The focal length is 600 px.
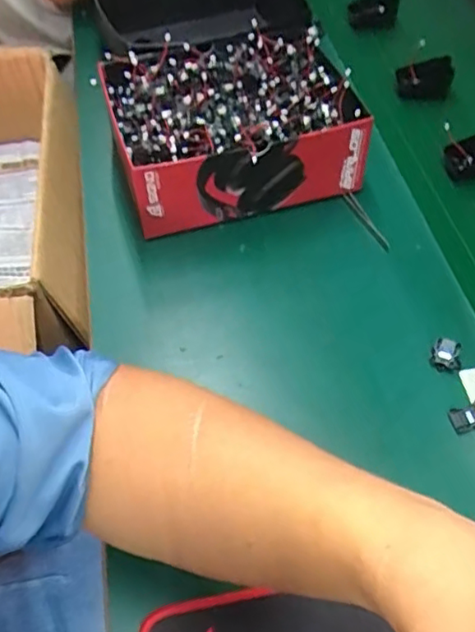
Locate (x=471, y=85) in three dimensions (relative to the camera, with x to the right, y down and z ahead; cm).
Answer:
(26.7, -26.4, 68.9)

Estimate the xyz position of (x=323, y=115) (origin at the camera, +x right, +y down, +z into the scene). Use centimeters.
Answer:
(8.8, -20.5, 61.9)

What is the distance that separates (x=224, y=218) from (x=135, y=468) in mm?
352

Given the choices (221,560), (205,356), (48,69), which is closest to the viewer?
(221,560)

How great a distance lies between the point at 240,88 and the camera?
2.046 ft

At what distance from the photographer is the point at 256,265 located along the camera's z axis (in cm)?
59.3

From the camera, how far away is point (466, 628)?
0.624 ft

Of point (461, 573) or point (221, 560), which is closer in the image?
point (461, 573)

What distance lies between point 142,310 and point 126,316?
0.67 inches

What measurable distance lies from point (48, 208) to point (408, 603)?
468 mm

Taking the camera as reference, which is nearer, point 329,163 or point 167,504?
point 167,504

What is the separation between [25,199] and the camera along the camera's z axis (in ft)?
2.375

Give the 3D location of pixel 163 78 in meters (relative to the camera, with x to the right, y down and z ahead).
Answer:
(-0.072, -0.234, 0.598)

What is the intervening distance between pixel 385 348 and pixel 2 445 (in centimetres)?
35.5

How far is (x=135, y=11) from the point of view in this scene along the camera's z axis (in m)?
0.836

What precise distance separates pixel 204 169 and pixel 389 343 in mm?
230

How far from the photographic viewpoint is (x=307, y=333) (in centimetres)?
55.2

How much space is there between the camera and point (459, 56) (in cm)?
70.4

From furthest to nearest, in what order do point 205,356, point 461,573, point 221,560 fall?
point 205,356 → point 221,560 → point 461,573

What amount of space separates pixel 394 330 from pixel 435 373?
5.6 cm

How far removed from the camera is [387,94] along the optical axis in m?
0.747

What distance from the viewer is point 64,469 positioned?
0.305 meters

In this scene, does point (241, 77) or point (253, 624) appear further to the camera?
point (241, 77)
